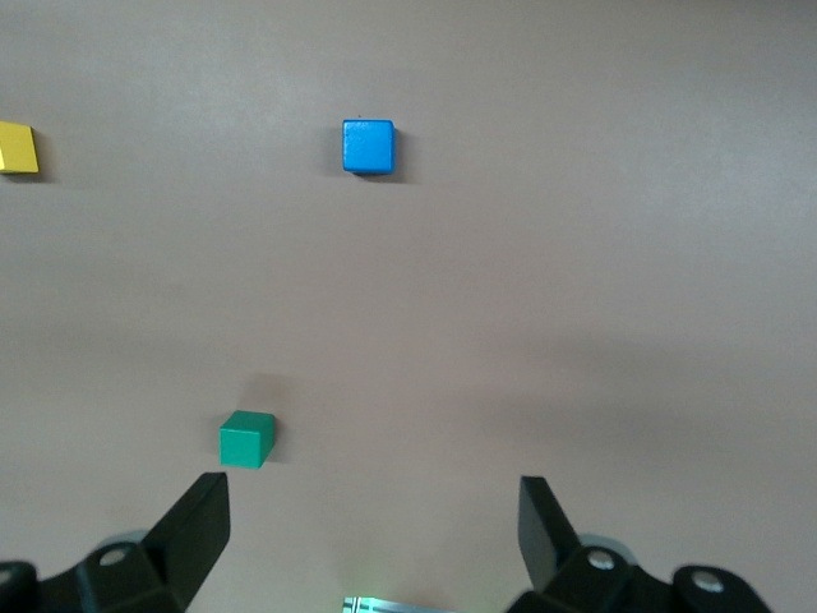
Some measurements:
Which horizontal direction does the yellow block at (18,156) take toward the green cube at (248,433) in this image, right or left?
A: left B: right
B
Looking at the picture, would you say the yellow block at (18,156) is left or right of the blue block at (367,137)?
A: left B: right
A
Is the blue block at (367,137) less than 20 millimeters wide?
A: No B: Yes
A
In the image, to move the green cube at (248,433) to the yellow block at (18,156), is the direction down or up?
A: down B: up
B
Does the green cube at (248,433) come in wider than 46 millimeters?
A: Yes B: No
A
relative to the blue block at (367,137), is the green cube at (248,433) down or up in the photo
A: down B: up
A
